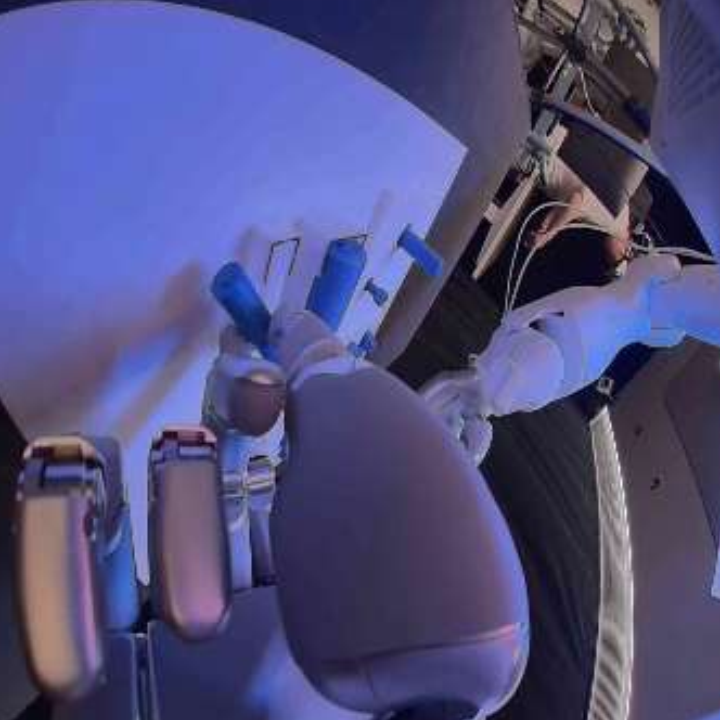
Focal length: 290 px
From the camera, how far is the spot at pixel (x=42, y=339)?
It's 5.5 cm away.
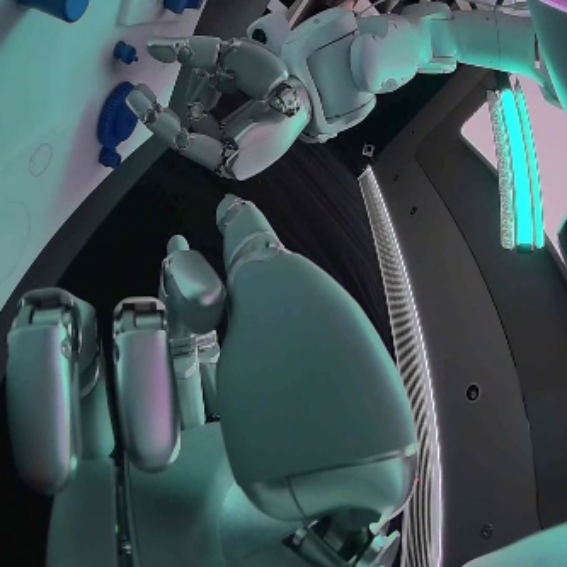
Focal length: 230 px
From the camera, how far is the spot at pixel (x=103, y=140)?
It's 16.3 cm away.
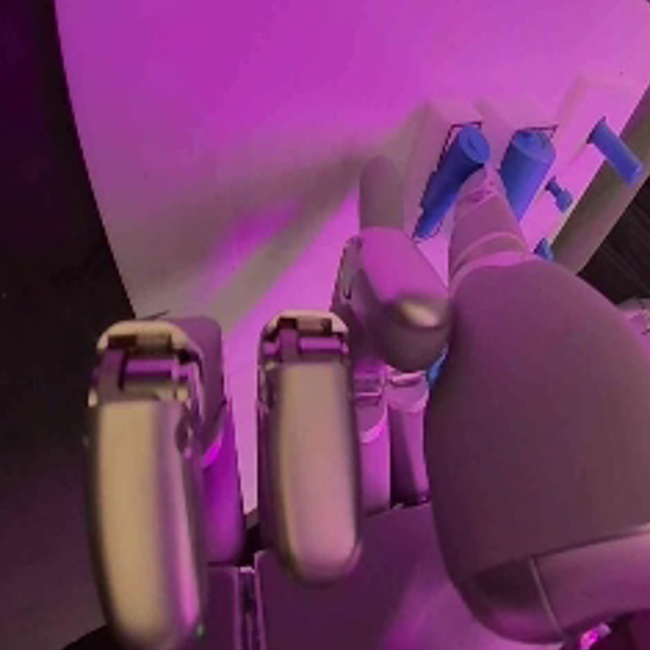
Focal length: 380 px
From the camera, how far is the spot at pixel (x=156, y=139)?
It's 8.8 cm away.
